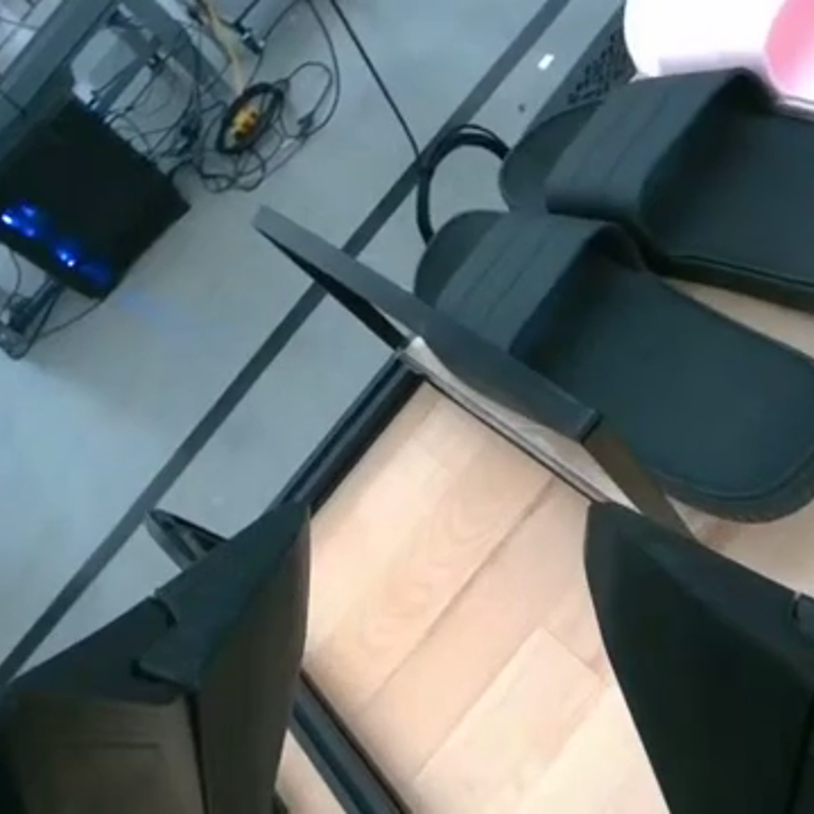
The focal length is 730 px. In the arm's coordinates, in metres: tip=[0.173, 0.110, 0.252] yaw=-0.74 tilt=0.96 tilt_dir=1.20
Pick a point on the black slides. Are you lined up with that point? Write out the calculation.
Black slides: pixel (677, 340)
Going straight down, the gripper lands at: (701, 729)
Gap right in the image ~ 0.029 m (measured in the arm's xy plane; from this camera angle, the point appears left of the landing spot)
Gap up in the image ~ 0.150 m
Image right, in the arm's axes = (cos(yaw), sin(yaw)) = (cos(-0.74), sin(-0.74)) = (0.738, -0.674)
Image up, in the arm's axes = (-sin(yaw), cos(yaw)) = (0.674, 0.738)
Move = gap right * image right + gap up * image up = 0.029 * (0.738, -0.674) + 0.150 * (0.674, 0.738) = (0.123, 0.091) m
Goal = tip + move = (0.173, 0.110) + (0.123, 0.091) = (0.296, 0.201) m
Length of the move = sqrt(0.123**2 + 0.091**2) = 0.153 m
Lined up (within 0.02 m)? 0.153 >= 0.02, so no
